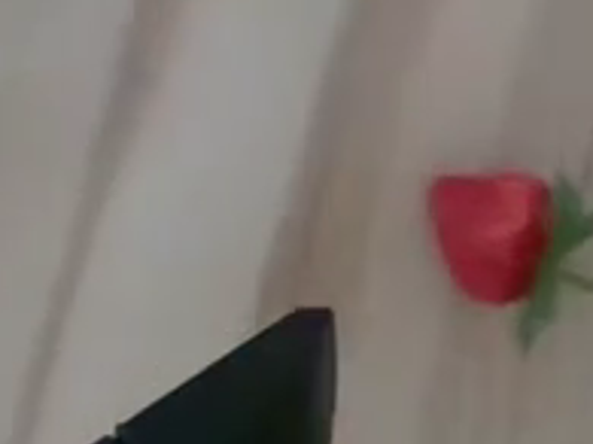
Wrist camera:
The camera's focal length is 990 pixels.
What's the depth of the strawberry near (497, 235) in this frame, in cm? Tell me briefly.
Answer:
The camera is separated from the strawberry near (497, 235) by 21.8cm.
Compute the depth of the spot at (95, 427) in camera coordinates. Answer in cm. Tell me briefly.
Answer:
The spot at (95, 427) appears at a camera distance of 24.8cm.
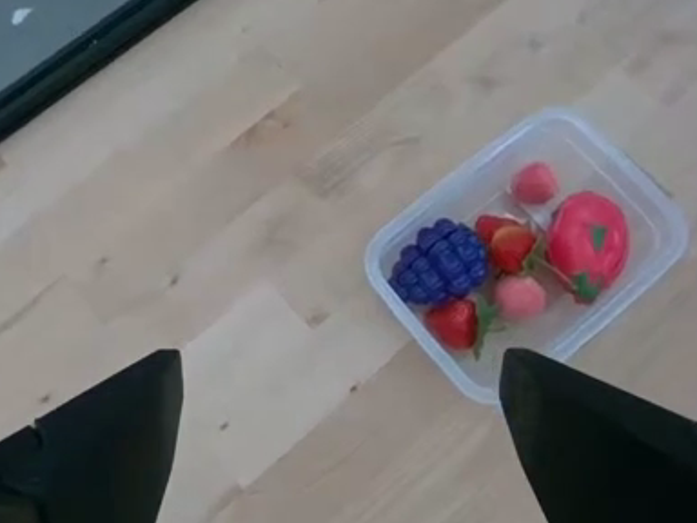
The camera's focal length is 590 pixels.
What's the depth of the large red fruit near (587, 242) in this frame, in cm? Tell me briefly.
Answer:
The camera is separated from the large red fruit near (587, 242) by 36.3cm.
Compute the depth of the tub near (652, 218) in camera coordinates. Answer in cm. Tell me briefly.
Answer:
The tub near (652, 218) appears at a camera distance of 39.6cm.
